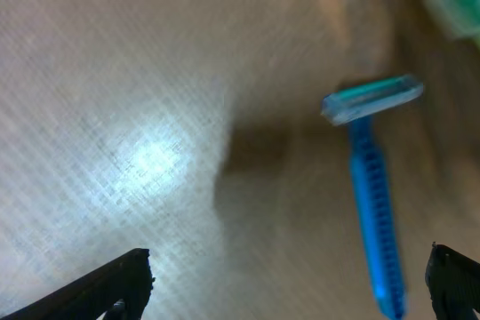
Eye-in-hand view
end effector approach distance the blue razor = 4 centimetres
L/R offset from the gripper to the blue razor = right by 3 centimetres
